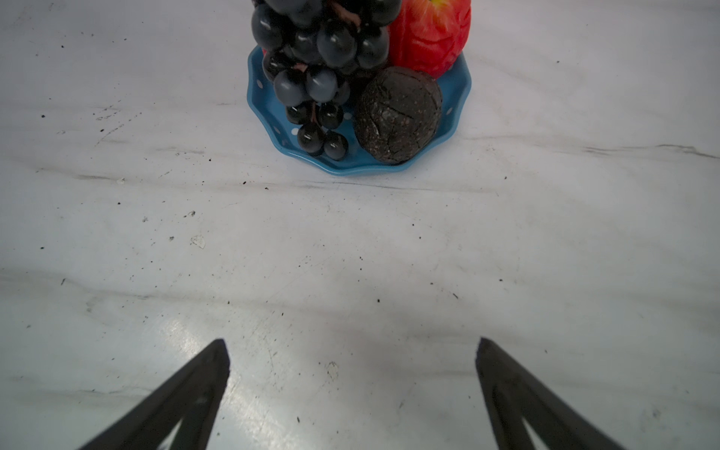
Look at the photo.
Question: Tell me if the blackish avocado would slide into a 0.94 inches opening without touching the sides.
Answer: No

Question: From the camera's point of view, is the blackish avocado or the blue fruit bowl farther away?
Answer: The blue fruit bowl is further.

Question: The blackish avocado located at (397, 114) from the blue fruit bowl located at (351, 167), distance? Measure in inches.
Answer: 2.2 inches or so.

